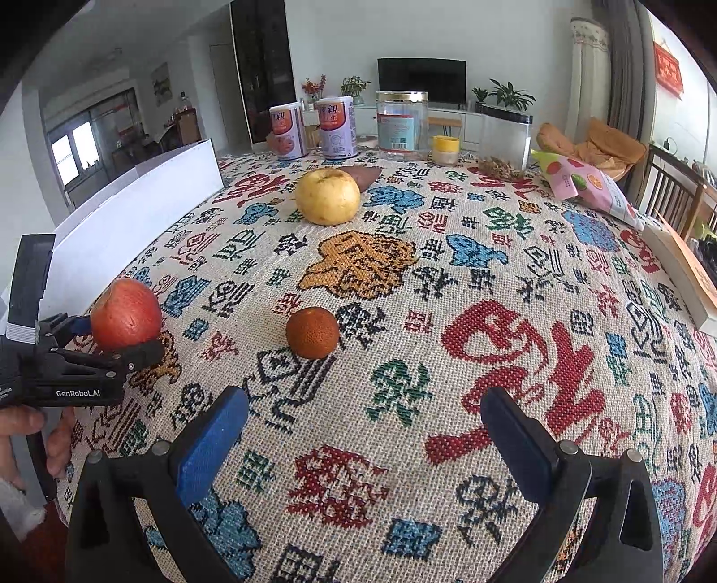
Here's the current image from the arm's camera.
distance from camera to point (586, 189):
10.9 inches
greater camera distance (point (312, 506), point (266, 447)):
Point (266, 447)
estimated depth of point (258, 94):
95.1 inches
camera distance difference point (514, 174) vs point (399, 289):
5.8 inches
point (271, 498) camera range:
4.3 inches
